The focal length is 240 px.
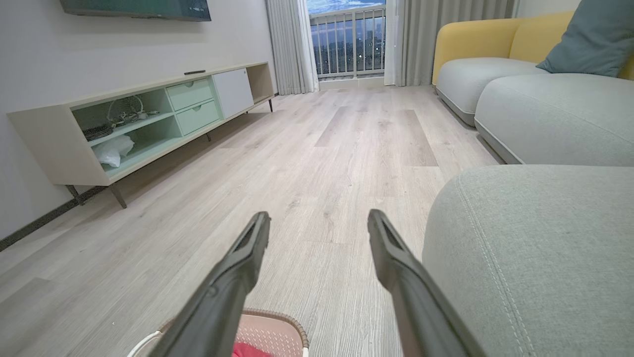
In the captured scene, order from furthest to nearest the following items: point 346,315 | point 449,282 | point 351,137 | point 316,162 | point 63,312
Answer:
point 351,137
point 316,162
point 63,312
point 346,315
point 449,282

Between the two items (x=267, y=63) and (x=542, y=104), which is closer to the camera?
(x=542, y=104)

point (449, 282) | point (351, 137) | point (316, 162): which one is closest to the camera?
point (449, 282)

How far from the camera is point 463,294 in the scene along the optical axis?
28.1 centimetres

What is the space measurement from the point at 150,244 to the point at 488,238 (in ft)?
3.473

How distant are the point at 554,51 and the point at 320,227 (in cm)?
166.5

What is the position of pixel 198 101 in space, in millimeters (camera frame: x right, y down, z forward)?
(-766, -502, 1592)

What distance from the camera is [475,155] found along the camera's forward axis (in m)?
1.275

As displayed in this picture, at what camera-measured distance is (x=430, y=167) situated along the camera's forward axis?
3.977ft

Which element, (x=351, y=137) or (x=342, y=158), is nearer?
(x=342, y=158)

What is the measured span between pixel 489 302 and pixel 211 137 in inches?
86.59

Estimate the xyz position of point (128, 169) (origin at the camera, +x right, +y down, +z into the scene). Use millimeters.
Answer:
(-893, -45, 1153)

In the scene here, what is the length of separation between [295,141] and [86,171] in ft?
3.784

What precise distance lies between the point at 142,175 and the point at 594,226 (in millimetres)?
1870

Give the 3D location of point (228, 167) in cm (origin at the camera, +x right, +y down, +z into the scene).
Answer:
(-52.8, -6.8, 148.5)

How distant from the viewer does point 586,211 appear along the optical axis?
28.6 centimetres

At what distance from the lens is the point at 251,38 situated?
2912 millimetres

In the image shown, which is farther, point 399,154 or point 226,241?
point 399,154

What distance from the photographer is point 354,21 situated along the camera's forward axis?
11.120ft

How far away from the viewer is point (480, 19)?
2962mm

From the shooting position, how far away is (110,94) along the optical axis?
1008mm

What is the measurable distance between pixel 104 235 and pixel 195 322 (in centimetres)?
127.9

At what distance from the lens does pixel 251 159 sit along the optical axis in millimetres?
1565
